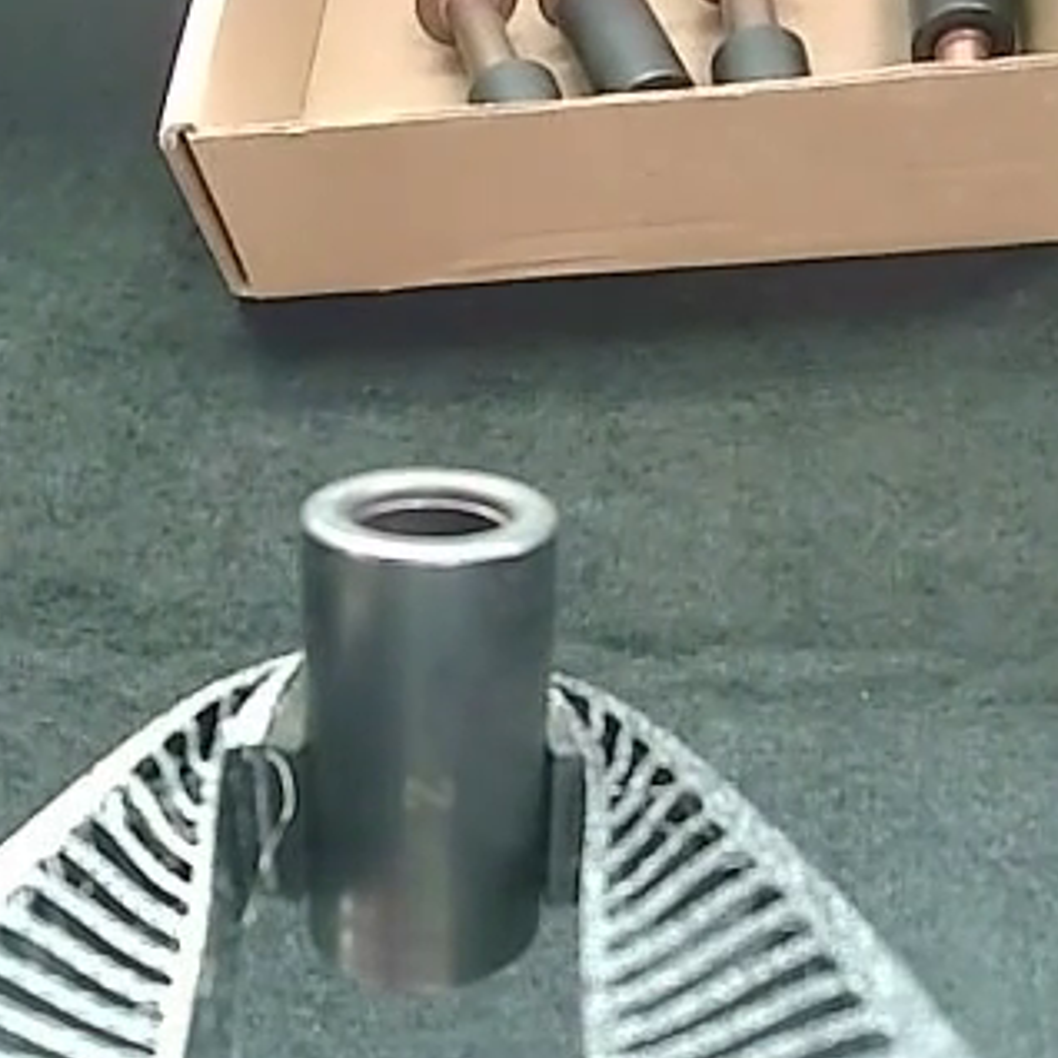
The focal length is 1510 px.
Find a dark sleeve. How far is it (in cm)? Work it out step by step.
Pixel: (427, 697)
Edge pixels: (422, 470), (422, 989)
Size in pixels = 989 - 470 = 519 px
Physical size ≈ 4.1 cm
Depth = focal length * physical size / size in pixels = 1510 * 4.1 / 519 = 11.9 cm
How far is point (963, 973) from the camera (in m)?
0.188
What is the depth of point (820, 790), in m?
0.207
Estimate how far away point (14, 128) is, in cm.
32.3
